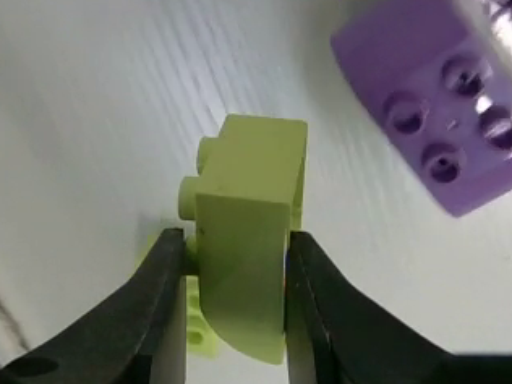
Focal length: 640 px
the purple lego seen at (426, 78) width: 1.2 in.
real length of the purple lego seen at (426, 78): 2.2 in.
the purple lego seen at (426, 78) depth estimate: 5.9 in.
